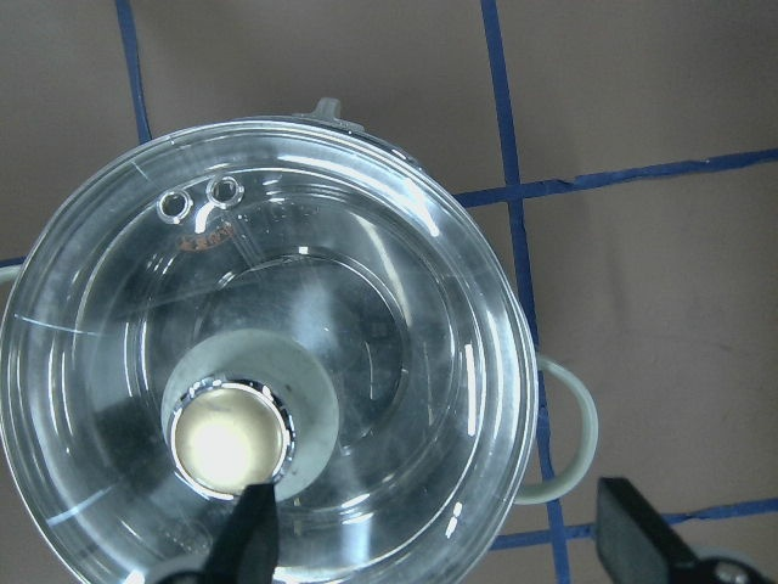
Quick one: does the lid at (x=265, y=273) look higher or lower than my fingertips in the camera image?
higher
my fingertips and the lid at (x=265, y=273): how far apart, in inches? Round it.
8 inches
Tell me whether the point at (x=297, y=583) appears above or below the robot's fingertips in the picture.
below
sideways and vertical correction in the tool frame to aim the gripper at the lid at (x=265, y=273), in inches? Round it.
left 3 inches / up 2 inches
